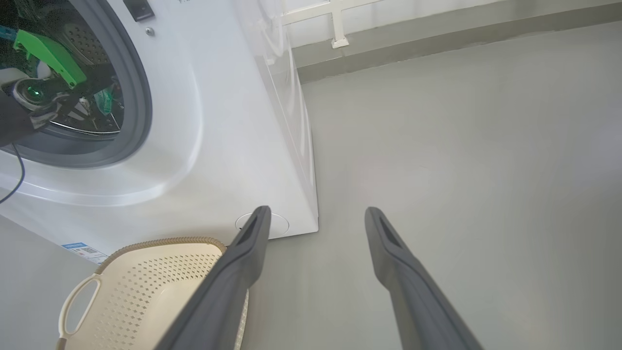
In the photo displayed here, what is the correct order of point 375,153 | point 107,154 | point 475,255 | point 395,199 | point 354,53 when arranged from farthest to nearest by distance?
point 354,53, point 375,153, point 395,199, point 475,255, point 107,154

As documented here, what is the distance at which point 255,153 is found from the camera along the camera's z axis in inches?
12.81

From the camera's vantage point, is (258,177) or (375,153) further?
(375,153)

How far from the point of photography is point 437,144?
22.77 inches

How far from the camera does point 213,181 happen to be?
36.1 centimetres

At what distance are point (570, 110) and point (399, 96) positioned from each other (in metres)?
0.41

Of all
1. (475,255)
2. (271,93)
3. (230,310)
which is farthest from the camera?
(475,255)

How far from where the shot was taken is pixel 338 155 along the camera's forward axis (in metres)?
0.63

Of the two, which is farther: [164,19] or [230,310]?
[164,19]

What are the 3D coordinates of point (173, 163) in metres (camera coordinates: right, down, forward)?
(-0.207, -0.018, 0.352)

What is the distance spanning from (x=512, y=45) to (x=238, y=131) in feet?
3.20

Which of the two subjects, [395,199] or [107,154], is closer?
[107,154]

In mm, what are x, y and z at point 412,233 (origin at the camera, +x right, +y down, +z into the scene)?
(189, 110, 451)

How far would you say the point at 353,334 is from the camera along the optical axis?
0.37m

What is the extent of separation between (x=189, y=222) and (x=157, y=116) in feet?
0.71

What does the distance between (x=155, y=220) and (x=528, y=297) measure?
0.63m

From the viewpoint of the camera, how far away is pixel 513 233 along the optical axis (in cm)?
41.0

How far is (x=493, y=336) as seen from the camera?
0.33 meters

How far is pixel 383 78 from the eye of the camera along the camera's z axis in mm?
803

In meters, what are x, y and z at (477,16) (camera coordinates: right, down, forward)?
(0.596, -0.578, 0.835)

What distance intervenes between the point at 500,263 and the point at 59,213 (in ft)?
2.50

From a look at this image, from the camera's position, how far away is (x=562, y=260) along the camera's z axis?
1.192ft

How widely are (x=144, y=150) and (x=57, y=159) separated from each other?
0.14 metres
